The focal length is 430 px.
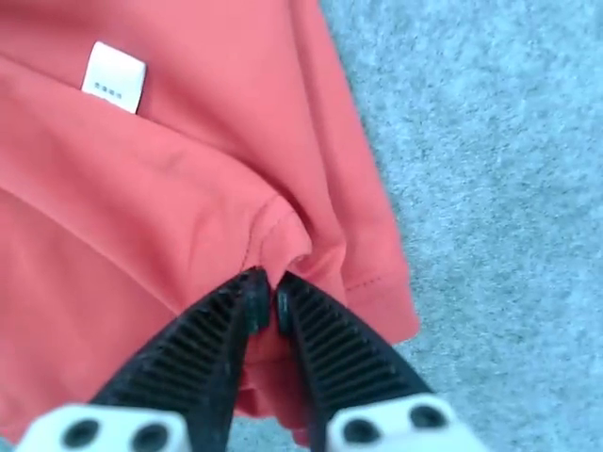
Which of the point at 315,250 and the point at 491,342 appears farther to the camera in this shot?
the point at 491,342

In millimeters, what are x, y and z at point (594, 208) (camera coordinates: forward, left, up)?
(165, -114, 4)

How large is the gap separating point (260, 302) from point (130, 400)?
0.046 metres

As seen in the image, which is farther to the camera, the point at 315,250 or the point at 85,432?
the point at 315,250

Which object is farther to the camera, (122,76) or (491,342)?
(491,342)

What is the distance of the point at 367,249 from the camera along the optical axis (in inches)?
5.83

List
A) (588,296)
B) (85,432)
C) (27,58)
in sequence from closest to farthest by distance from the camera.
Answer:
(85,432)
(27,58)
(588,296)

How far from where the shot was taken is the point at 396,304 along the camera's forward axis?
15.7 centimetres

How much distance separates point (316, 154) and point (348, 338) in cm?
5.8

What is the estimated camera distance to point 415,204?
6.33 inches

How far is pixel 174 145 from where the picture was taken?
132 mm

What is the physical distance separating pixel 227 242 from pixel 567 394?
0.180 meters

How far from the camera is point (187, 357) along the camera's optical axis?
0.092 metres

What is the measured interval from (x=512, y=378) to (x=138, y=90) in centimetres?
19.6

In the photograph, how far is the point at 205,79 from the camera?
0.408 feet

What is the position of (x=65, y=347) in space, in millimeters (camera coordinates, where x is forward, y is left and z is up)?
(152, 81, -45)

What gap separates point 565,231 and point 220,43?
5.73 inches

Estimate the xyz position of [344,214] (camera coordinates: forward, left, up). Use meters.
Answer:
(0.143, -0.016, 0.002)

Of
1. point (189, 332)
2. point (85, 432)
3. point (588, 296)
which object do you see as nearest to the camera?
point (85, 432)

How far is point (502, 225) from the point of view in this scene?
0.166 metres

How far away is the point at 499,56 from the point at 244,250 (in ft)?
0.345

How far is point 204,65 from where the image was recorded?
12.3cm

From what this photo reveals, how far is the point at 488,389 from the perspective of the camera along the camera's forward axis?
19.8 cm
